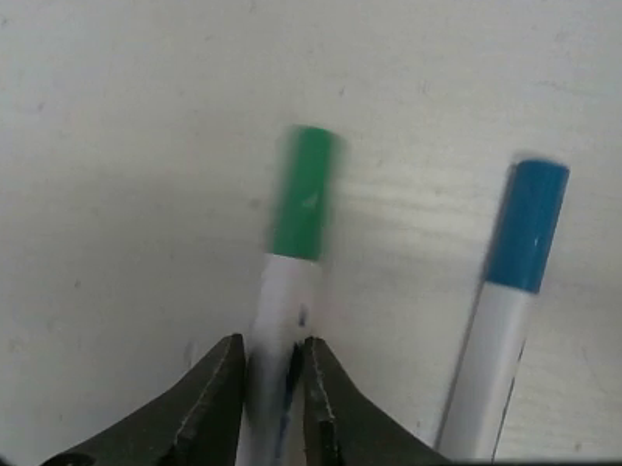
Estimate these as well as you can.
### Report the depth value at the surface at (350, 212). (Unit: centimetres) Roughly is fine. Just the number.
15

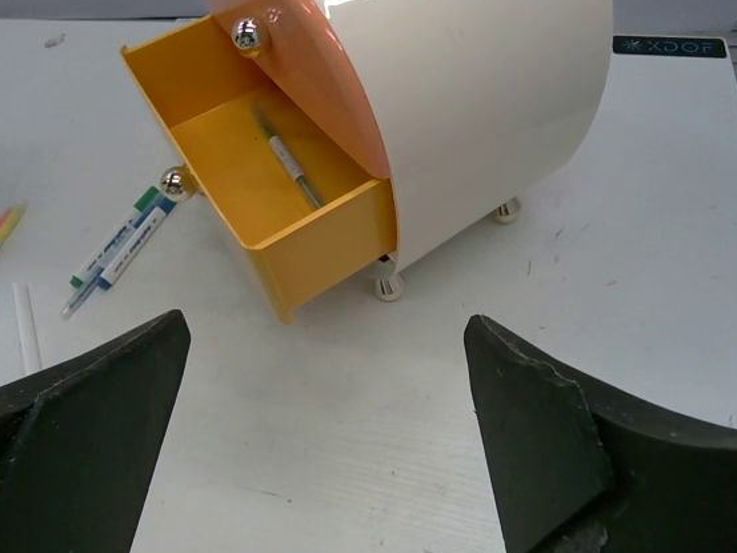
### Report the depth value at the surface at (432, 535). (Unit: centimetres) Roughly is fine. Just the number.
34

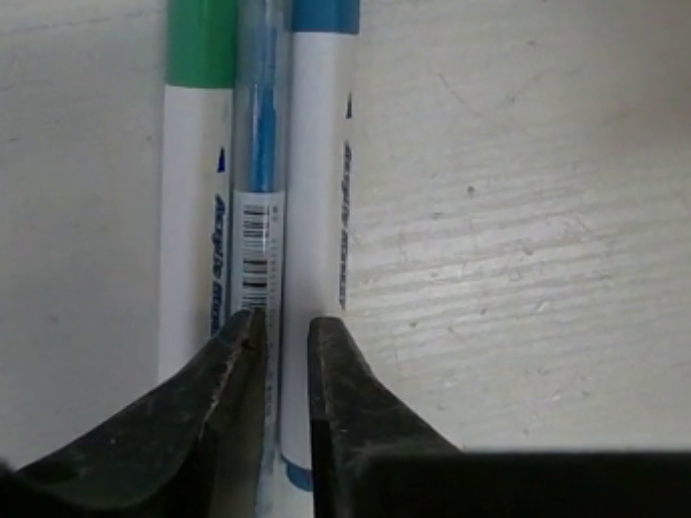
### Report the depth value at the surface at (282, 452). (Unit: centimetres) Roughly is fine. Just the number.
17

